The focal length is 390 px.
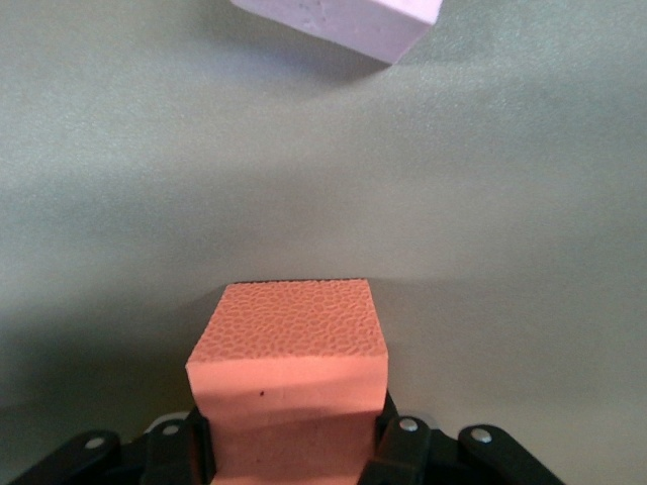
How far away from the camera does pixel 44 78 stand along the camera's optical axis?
0.147 m

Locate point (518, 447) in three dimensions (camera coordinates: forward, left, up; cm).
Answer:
(10.2, -5.0, -5.3)

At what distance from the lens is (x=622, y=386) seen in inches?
7.29

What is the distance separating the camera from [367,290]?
15.6 centimetres

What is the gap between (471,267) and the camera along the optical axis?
168 mm

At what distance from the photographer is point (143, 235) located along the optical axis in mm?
164

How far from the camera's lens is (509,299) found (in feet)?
0.566

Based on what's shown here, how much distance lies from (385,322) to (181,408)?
107 mm

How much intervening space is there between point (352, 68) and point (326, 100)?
0.60 inches

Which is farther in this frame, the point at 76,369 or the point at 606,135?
the point at 76,369

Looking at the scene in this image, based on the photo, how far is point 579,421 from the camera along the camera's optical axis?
0.626 ft

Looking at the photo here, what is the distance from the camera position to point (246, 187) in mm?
158

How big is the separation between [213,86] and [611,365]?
0.215m

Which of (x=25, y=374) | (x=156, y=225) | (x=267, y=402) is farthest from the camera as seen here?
(x=25, y=374)

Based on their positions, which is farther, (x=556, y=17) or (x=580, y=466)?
(x=580, y=466)

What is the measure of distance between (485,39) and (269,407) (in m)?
0.149

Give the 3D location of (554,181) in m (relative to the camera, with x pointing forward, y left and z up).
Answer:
(0.158, -0.093, 0.026)

